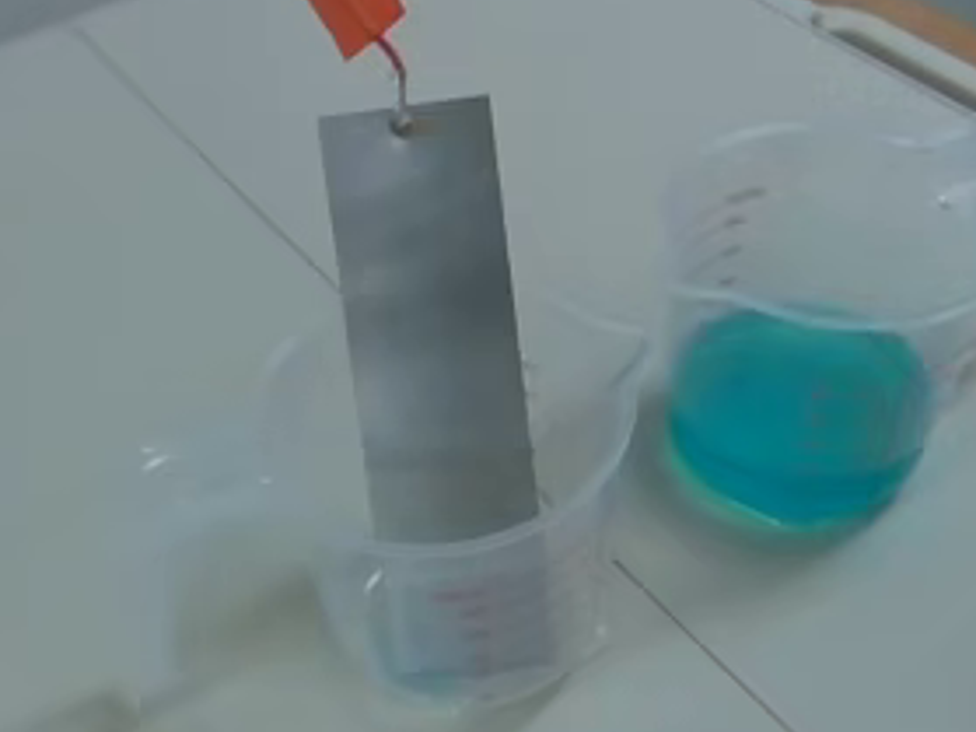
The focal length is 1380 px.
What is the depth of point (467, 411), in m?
0.359
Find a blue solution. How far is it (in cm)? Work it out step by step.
Location: (795, 425)
Endpoints: (668, 403), (920, 443)
Size in the image = √((920 − 668)² + (443 − 403)²) = 255 px
True size ≈ 7.1 cm
Distance = focal length × true size ÷ size in the image = 1380 × 7.1 ÷ 255 = 38.4 cm
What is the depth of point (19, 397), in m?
0.468
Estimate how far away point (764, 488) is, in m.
0.398
